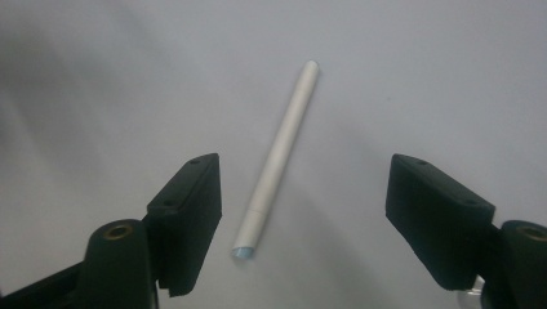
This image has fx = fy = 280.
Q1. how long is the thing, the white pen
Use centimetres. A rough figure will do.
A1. 15

